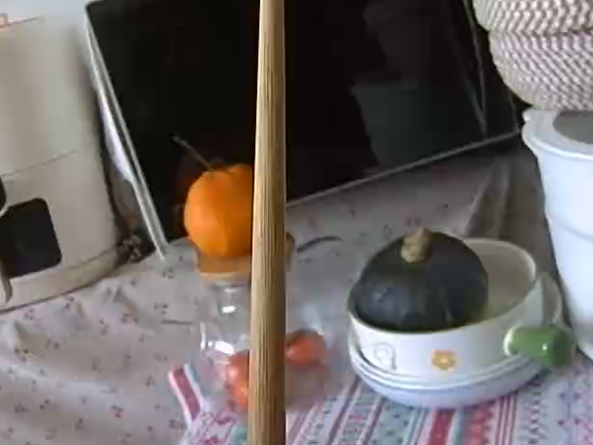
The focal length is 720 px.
1. Pushing the squash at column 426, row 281 from its left side in the image, would it travel toward the edge or the middle of the photo?
the edge
2. If you cut the photo in half but wanted to keep the squash, which half would you keep, right or left?
right
